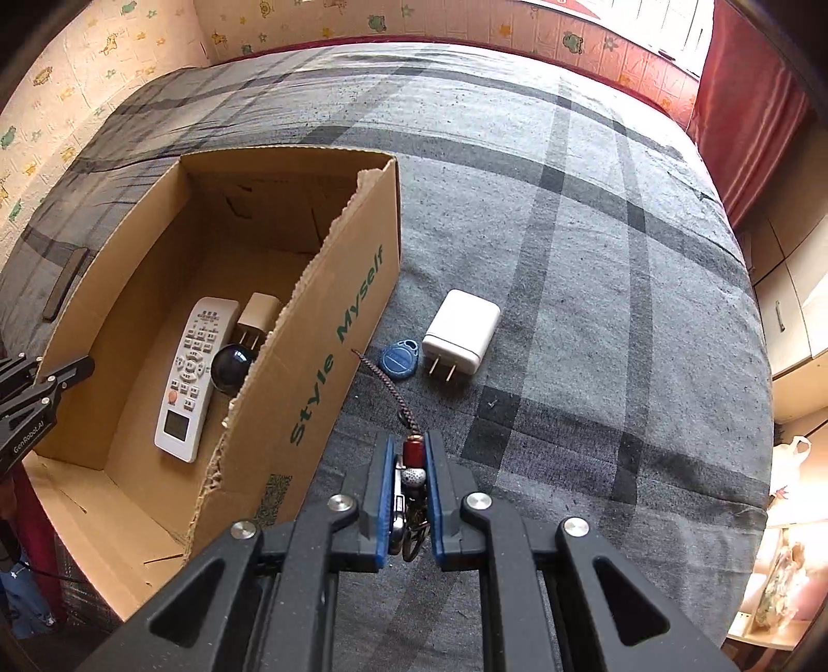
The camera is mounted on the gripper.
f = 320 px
Query: Suppose the remote gets carried past the white charger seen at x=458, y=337 to its far side. Would it go left or right across the image?
Result: Right
Query: Suppose someone pokes the remote so it slides right in the picture; does it go away from the centre or toward the centre of the frame?
Result: Toward the centre
